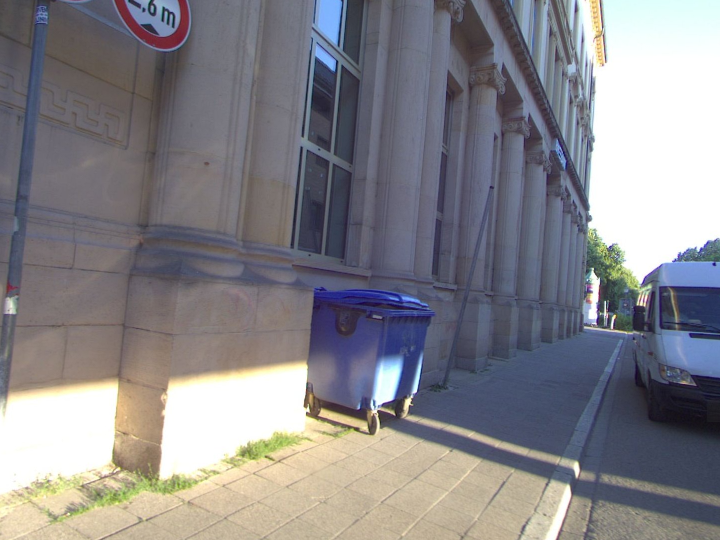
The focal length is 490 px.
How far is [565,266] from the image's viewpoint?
22241 millimetres

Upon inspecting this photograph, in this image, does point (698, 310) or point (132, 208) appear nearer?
point (132, 208)

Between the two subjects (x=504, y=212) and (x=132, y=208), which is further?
(x=504, y=212)

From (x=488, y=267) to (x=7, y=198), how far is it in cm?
1089

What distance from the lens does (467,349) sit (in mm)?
9730

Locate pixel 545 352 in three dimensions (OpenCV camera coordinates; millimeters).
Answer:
(5996, 2551, 15925)

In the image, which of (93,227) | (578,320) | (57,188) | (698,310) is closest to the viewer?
(57,188)

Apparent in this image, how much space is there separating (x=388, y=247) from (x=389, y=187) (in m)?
0.80

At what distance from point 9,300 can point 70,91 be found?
140cm

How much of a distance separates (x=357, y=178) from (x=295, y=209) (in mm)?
2437

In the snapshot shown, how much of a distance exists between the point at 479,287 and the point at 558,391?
2372mm

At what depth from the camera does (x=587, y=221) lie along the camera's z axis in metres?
31.4

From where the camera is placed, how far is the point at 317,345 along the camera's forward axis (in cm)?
509

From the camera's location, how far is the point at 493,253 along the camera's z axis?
41.7ft

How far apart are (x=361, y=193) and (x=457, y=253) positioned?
4.05m

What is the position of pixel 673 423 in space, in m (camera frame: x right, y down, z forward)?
(4.78, 2.25, 7.50)

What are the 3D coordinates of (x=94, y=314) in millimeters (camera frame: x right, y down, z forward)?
(-1753, 280, 3256)

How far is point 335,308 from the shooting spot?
496 centimetres

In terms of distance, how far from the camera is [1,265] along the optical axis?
9.04 feet

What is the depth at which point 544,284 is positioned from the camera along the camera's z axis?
1919 cm

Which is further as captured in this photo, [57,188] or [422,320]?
[422,320]

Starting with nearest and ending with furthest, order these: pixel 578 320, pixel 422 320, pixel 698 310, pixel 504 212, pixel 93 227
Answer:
1. pixel 93 227
2. pixel 422 320
3. pixel 698 310
4. pixel 504 212
5. pixel 578 320

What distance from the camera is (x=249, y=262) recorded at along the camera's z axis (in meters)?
4.09
